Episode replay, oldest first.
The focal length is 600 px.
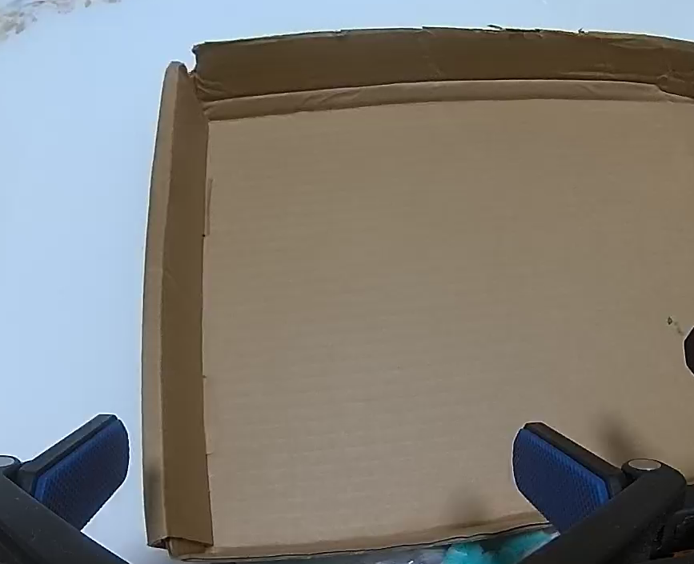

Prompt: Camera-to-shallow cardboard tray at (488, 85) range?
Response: Roughly 30.5 centimeters

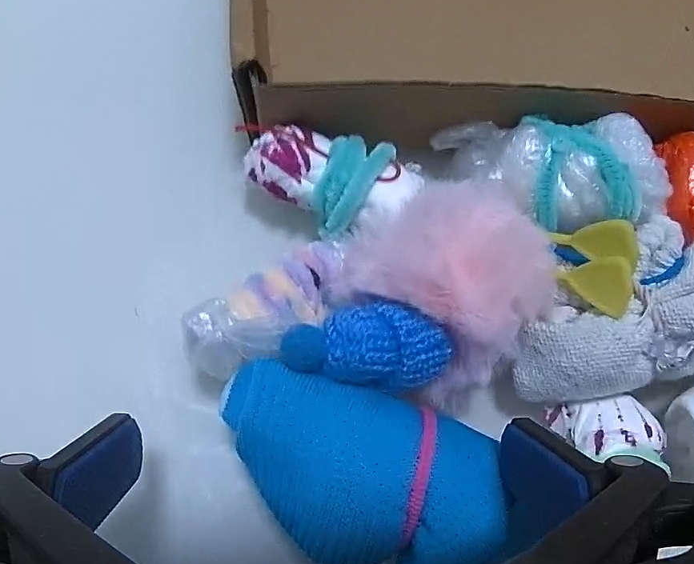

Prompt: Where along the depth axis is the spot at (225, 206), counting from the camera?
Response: Roughly 20.5 centimeters

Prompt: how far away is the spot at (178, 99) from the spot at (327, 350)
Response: Roughly 12.8 centimeters

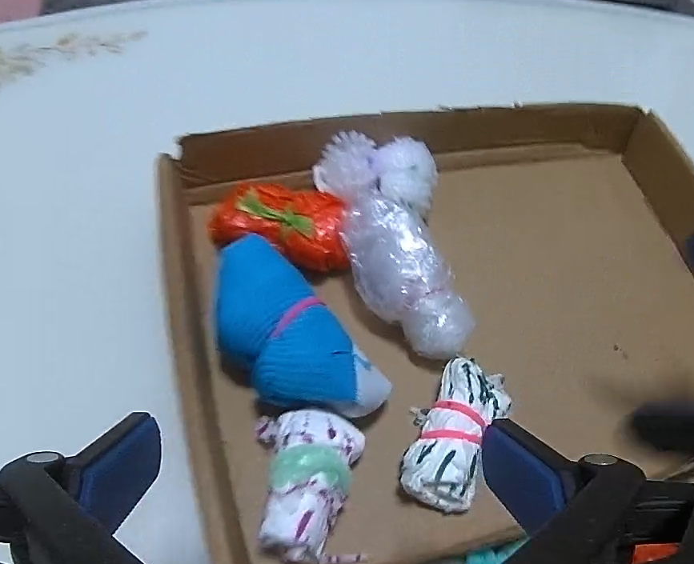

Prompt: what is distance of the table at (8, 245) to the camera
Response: Roughly 30.7 centimeters

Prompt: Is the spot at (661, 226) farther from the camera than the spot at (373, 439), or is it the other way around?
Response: The spot at (661, 226)

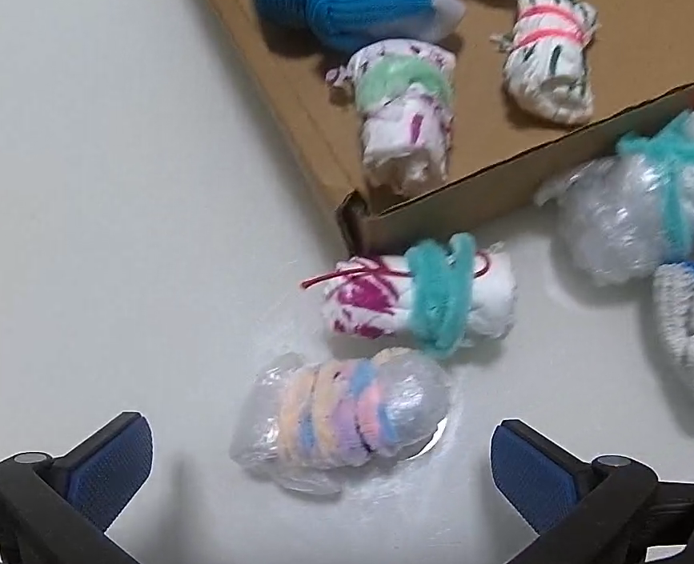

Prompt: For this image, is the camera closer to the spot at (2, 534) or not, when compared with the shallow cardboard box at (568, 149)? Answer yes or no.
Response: Yes

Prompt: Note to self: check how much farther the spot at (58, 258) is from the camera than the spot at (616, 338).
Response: Roughly 2.7 centimeters

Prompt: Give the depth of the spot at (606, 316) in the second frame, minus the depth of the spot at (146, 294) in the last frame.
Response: -3.8 centimeters

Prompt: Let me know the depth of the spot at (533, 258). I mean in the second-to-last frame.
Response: Roughly 32.8 centimeters

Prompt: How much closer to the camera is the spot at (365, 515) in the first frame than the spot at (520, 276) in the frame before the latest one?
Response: 10.8 centimeters

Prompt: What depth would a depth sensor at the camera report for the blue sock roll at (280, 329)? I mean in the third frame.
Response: Roughly 24.5 centimeters

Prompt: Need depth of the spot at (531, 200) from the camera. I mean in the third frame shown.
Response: Roughly 35.3 centimeters

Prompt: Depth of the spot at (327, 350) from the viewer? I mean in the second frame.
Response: Roughly 15.0 centimeters

